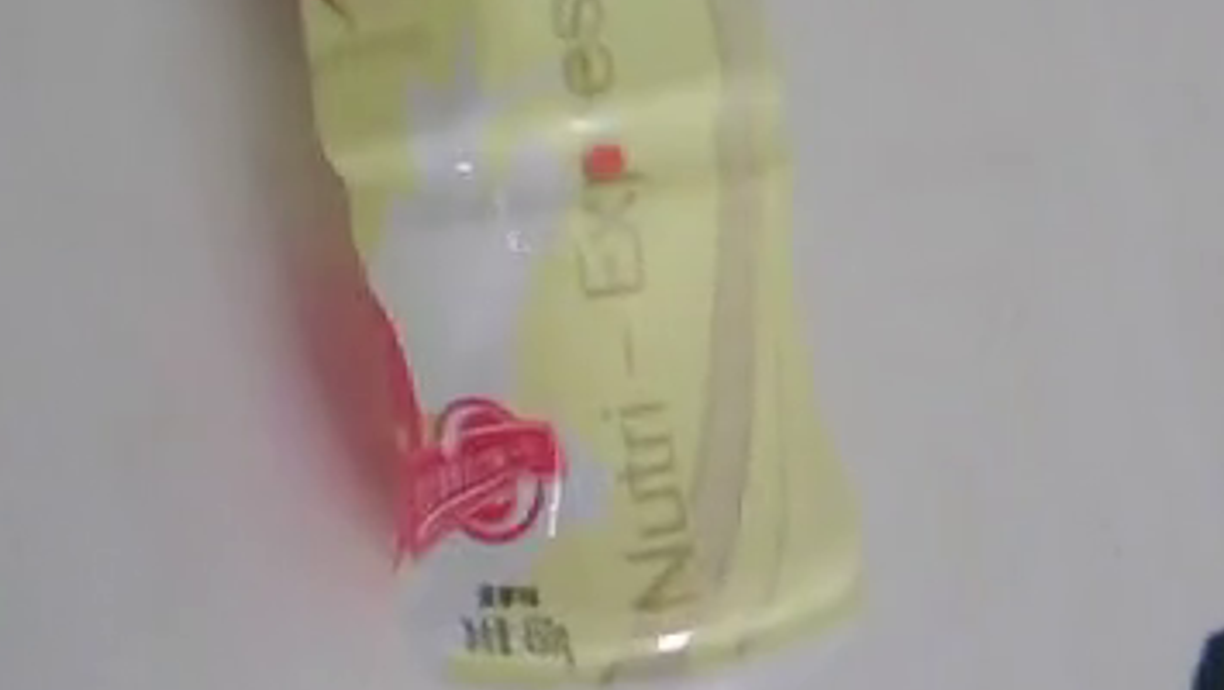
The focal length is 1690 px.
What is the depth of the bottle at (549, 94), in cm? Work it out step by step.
True size ~ 5.8 cm
Opposite edges: (316, 130), (766, 61)
Size in the image = sqrt((766 - 316)**2 + (130 - 61)**2) = 455 px
Distance = focal length * true size / size in the image = 1690 * 5.8 / 455 = 21.5 cm
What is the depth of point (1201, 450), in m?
0.320
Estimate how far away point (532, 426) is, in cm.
21.0
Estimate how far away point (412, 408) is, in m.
0.221
